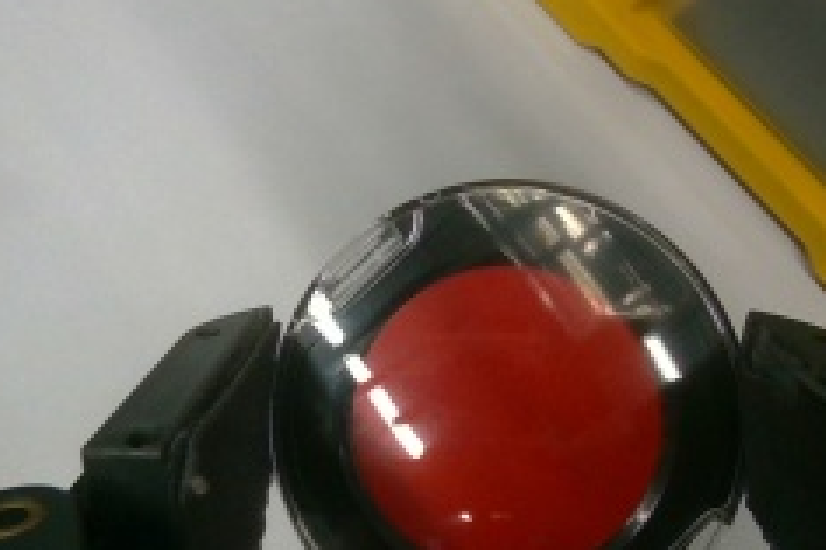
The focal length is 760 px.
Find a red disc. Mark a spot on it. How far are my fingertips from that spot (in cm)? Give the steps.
Where the fingertips would meet: at (488, 382), depth ≈ 11.2 cm
Red disc: at (505, 397), depth ≈ 8.6 cm
Ahead = object depth - fingertip depth = 8.6 - 11.2 = -2.6 cm
Right of the fingertips ≈ 0.0 cm
Down from the fingertips ≈ 0.0 cm
Straight-line distance = √(ahead² + right² + down²) = √((-2.6)² + 0.0² + 0.0²) = 2.6 cm
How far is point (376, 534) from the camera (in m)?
0.09
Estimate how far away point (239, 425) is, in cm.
8.2
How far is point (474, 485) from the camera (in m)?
0.09
